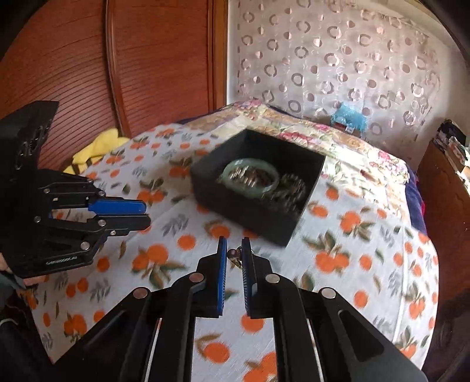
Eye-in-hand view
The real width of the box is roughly 0.142 meters.
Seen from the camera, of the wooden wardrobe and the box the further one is the wooden wardrobe.
